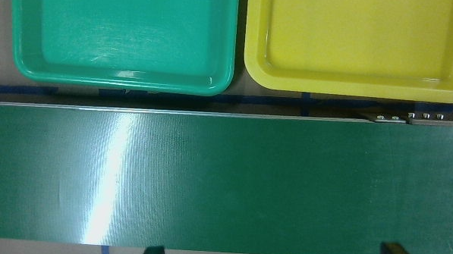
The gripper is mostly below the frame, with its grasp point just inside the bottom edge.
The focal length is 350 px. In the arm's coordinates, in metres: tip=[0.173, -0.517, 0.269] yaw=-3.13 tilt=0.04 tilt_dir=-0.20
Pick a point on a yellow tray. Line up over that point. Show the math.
Yellow tray: pixel (358, 19)
Where the gripper would land: (264, 160)
Gap right in the image ≈ 0.110 m
Gap up in the image ≈ 0.149 m
Image right, in the arm's axes = (cos(yaw), sin(yaw)) = (cos(-3.13), sin(-3.13)) = (-1.000, -0.012)
Image up, in the arm's axes = (-sin(yaw), cos(yaw)) = (0.012, -1.000)
Move = gap right · image right + gap up · image up = 0.110 · (-1.000, -0.012) + 0.149 · (0.012, -1.000) = (-0.108, -0.150) m
Target = tip + move = (0.173, -0.517) + (-0.108, -0.150) = (0.065, -0.667) m
Distance to move = √((-0.108)² + (-0.150)²) = 0.185 m
Lined up already (within 0.02 m)? 0.185 ≥ 0.02, so no
